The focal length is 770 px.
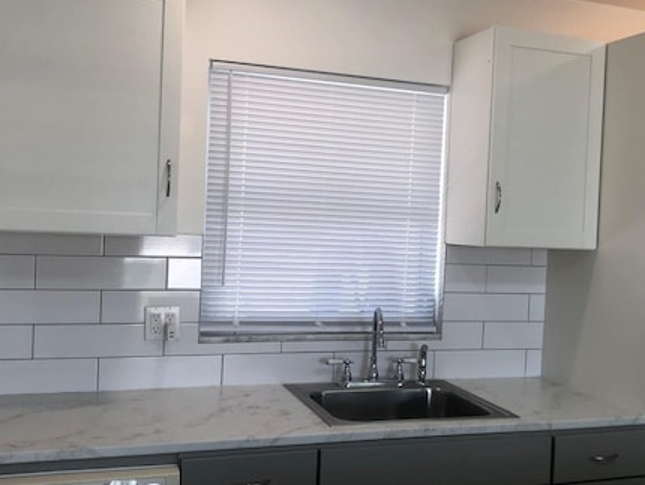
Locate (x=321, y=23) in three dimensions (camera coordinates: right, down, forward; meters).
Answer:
(0.00, -0.76, 2.67)

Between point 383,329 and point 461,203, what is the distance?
53 centimetres

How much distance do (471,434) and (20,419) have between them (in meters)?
1.28

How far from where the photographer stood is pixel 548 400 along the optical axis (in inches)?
102

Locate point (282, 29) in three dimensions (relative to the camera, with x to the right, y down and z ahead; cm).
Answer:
(-13, -72, 263)

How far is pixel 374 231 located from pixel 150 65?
1.03 metres

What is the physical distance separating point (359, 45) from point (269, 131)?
0.44 m

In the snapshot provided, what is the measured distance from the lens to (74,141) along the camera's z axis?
2160mm

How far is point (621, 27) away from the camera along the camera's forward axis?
3.01 m

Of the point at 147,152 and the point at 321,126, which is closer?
the point at 147,152

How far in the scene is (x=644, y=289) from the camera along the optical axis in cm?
243

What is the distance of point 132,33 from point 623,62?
160 cm

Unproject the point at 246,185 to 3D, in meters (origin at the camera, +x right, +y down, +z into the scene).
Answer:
(-0.26, -0.20, 2.67)

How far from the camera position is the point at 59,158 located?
2.15 meters

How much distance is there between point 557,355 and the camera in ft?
9.51

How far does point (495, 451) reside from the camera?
2280 millimetres

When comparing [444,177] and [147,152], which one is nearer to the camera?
[147,152]

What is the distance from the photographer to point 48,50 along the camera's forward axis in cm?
213

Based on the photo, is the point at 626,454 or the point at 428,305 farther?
the point at 428,305

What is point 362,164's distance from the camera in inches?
110

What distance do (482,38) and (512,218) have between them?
63 cm
